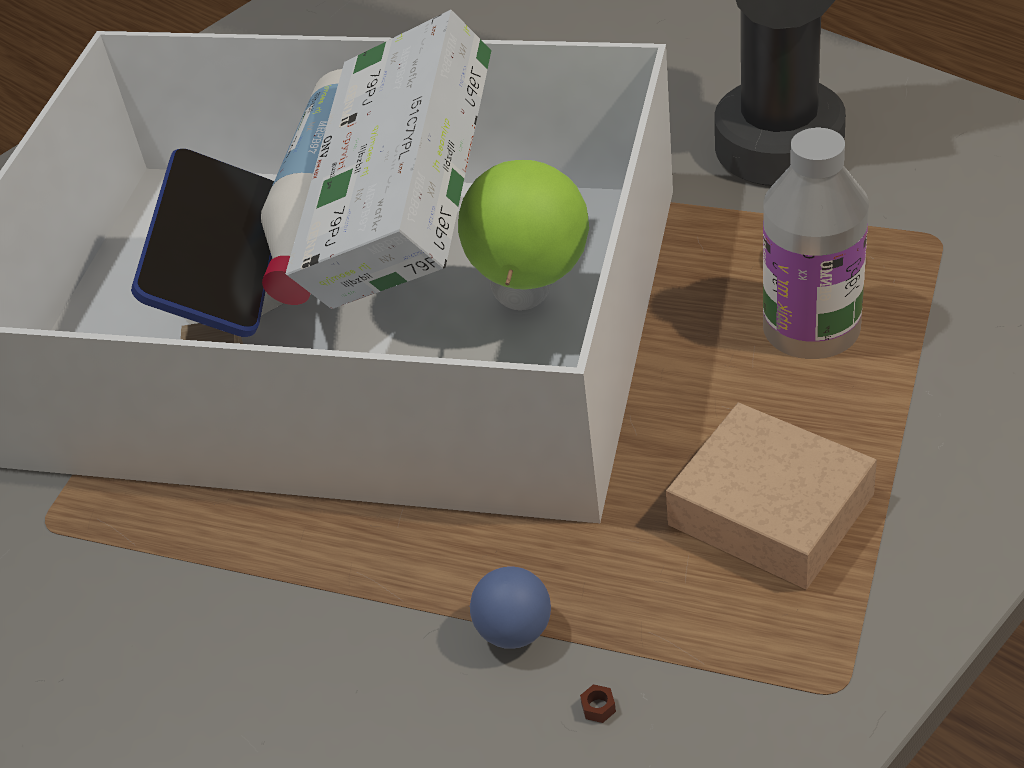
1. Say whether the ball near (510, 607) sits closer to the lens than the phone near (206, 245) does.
yes
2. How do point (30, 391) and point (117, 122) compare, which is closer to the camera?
point (30, 391)
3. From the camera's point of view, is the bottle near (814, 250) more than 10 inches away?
yes
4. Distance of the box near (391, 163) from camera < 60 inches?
yes
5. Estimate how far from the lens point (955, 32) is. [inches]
91 inches
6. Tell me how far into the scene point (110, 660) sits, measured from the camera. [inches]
34 inches
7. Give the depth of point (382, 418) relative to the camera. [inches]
34 inches
